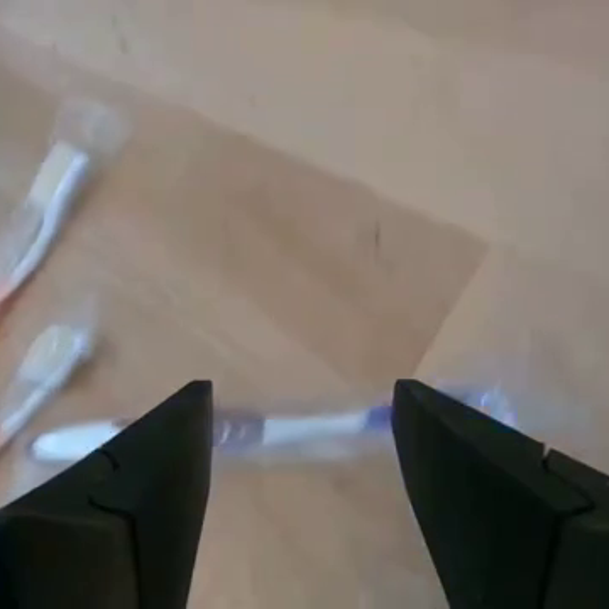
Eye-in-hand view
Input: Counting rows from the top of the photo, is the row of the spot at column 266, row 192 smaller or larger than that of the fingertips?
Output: Smaller.
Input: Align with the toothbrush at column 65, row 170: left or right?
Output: Left.
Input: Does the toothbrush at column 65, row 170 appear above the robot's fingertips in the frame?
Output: Yes.
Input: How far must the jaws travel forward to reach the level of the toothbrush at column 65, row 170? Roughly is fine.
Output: 15 centimeters.
